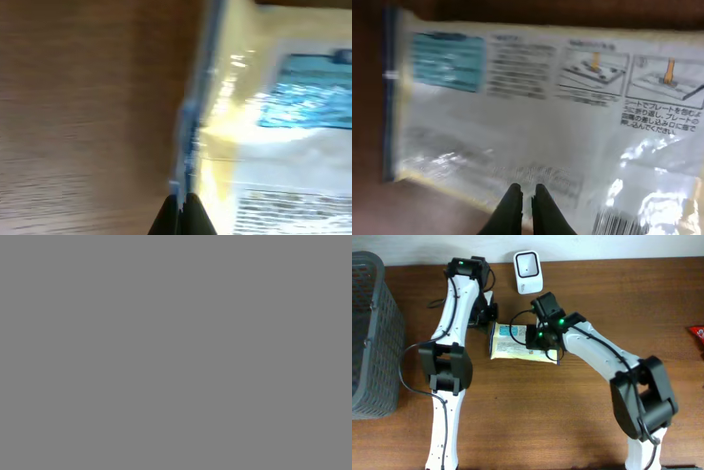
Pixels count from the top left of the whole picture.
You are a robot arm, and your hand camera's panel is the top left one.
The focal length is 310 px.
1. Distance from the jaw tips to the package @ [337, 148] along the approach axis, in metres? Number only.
0.032
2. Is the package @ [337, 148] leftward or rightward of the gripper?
right
